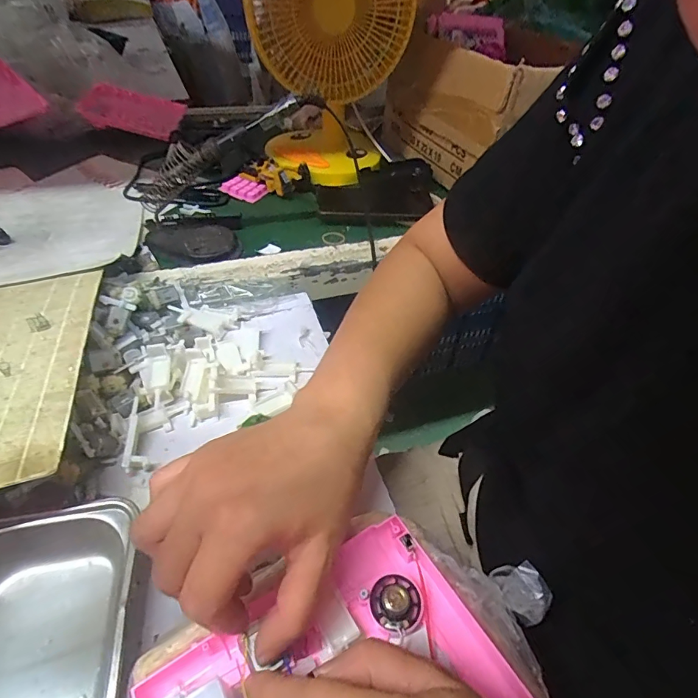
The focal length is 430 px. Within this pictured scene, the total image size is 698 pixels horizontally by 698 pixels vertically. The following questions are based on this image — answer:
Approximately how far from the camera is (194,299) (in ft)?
1.50

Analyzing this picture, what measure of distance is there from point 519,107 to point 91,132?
2.263ft

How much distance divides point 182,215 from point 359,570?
49.5 centimetres

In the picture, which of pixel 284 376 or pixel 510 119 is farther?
pixel 510 119

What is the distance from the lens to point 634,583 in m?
0.29

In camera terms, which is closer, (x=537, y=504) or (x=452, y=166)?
(x=537, y=504)

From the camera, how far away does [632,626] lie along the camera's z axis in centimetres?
27.6

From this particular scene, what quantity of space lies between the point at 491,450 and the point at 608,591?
0.12 meters

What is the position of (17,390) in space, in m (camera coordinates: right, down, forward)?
(-0.224, 0.028, 0.291)

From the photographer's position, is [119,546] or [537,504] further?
[537,504]

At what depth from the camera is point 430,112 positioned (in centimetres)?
65.9

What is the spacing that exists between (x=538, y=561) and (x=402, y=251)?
269 millimetres

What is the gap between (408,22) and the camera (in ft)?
1.90

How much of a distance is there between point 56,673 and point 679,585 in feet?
1.24

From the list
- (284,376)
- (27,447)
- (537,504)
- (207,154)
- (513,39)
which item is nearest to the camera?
(27,447)

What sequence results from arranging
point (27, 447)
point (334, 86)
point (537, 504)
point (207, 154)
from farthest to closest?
point (334, 86) > point (207, 154) > point (537, 504) > point (27, 447)

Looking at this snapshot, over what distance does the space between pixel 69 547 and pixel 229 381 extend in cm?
16.1

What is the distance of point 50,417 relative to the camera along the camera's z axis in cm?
27.2

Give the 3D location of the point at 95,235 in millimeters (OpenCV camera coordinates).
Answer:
(-307, -138, 522)

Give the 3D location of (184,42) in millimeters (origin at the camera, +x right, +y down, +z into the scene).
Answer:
(-561, -1043, 1467)

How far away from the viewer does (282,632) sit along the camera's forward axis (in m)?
0.20

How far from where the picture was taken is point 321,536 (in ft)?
0.68

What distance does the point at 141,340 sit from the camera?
406 millimetres
